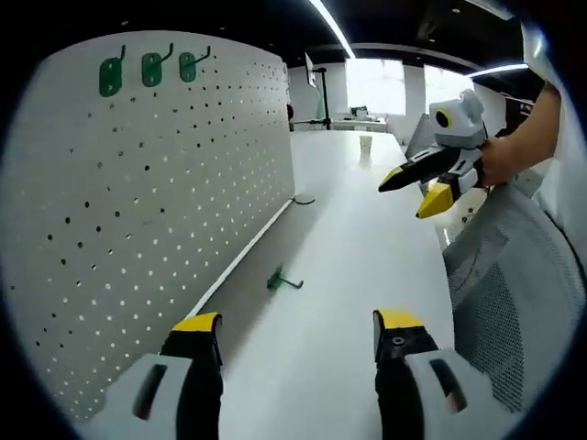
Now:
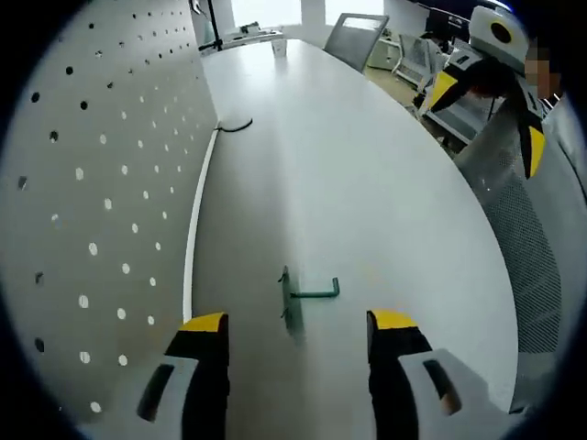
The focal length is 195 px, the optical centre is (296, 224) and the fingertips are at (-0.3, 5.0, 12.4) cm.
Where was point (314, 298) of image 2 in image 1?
[288, 283]
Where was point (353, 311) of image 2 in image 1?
[303, 298]
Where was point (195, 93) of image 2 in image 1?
[278, 158]
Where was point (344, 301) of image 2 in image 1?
[303, 292]
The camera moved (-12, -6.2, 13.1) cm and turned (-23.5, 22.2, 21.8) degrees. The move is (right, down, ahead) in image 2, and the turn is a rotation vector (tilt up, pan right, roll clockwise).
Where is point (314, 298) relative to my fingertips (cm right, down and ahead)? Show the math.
Same point in image 1: (288, 283)
Lens distortion: small
Without the rotation = (288, 283) rotated by (23.5, -22.2, -21.8) degrees = (219, 217)
Disparity in x = 219 - 314 = -95 px
Pixels from centre = 219 - 296 = -77 px
Depth = (focal length × move right - pixels from centre × move ahead) / disparity = (195 × (-12) - (-77) × 13.1) / (-95) = (-2340 - (-1008.7)) / (-95) = -1331.3 / (-95) = 14.0 cm
Right of the camera ≈ 1.4 cm
Down from the camera ≈ 5.7 cm
Offset = (right, down, depth) - fingertips = (1.4, 5.7, 14.0) - (-0.3, 5.0, 12.4) = (1.7, 0.7, 1.6) cm
Between the fingers? no
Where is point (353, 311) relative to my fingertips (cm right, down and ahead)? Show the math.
Same point in image 1: (303, 298)
Lens distortion: small
Without the rotation = (303, 298) rotated by (23.5, -22.2, -21.8) degrees = (239, 224)
Disparity in x = 239 - 353 = -114 px
Pixels from centre = 239 - 296 = -57 px
Depth = (focal length × move right - pixels from centre × move ahead) / disparity = (195 × (-12) - (-57) × 13.1) / (-114) = (-2340 - (-746.7)) / (-114) = -1593.3 / (-114) = 14.0 cm
Right of the camera ≈ 4.6 cm
Down from the camera ≈ 6.9 cm
Offset = (right, down, depth) - fingertips = (4.6, 6.9, 14.0) - (-0.3, 5.0, 12.4) = (4.9, 1.9, 1.6) cm
Between the fingers? no
